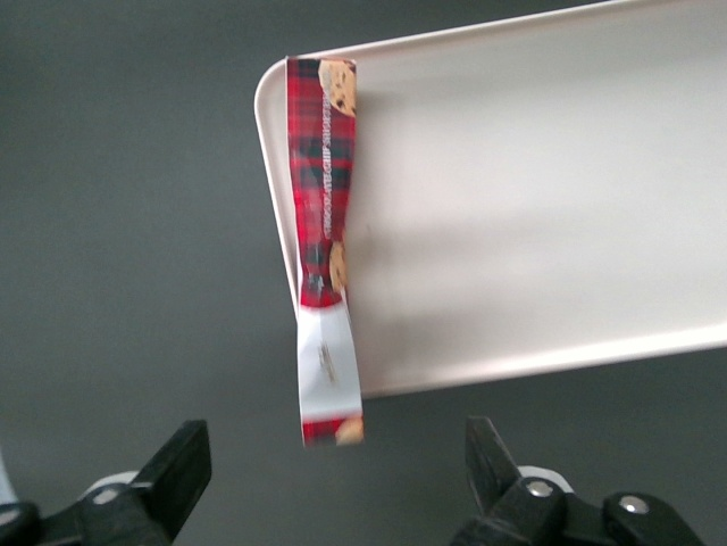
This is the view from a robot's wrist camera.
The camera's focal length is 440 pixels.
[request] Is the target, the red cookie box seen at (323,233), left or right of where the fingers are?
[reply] left
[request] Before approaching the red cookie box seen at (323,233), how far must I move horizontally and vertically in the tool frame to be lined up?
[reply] left 16 millimetres, up 59 millimetres
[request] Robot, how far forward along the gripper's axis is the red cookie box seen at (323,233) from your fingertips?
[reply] 148 millimetres
